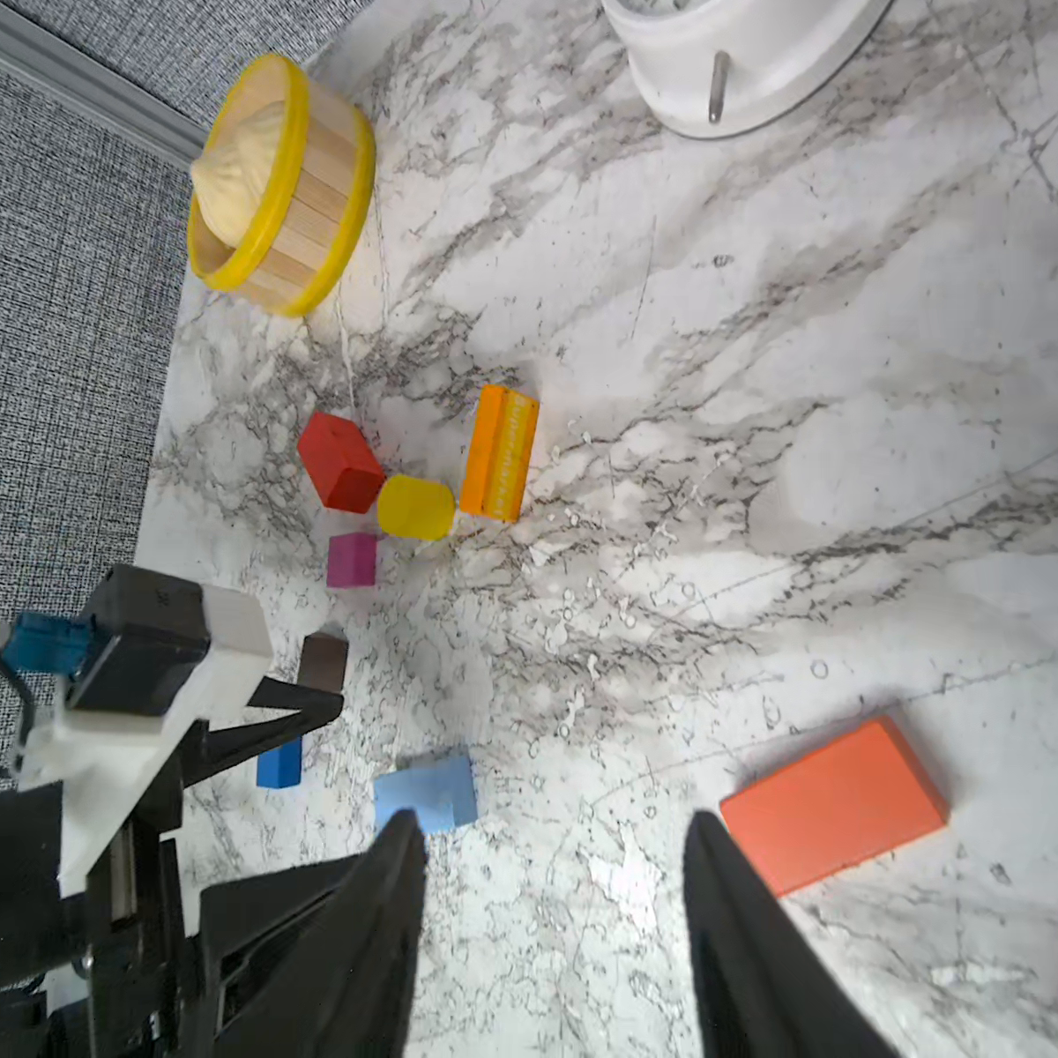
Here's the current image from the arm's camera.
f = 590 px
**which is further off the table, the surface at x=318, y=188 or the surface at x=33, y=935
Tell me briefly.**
It's the surface at x=33, y=935.

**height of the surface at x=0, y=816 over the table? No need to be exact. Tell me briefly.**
Its height is 166 mm.

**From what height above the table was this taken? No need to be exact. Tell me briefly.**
The camera is at 215 mm.

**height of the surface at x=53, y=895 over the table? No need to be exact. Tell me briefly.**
It's 153 mm up.

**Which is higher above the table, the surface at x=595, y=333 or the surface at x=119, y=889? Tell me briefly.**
It's the surface at x=119, y=889.

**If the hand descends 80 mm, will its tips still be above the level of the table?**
Yes.

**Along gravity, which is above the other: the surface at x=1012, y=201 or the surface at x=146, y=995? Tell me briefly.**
The surface at x=146, y=995 is higher.

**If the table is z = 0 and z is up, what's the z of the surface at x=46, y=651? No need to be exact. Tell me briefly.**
It's 173 mm up.

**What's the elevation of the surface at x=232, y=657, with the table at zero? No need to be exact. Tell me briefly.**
It's 132 mm up.

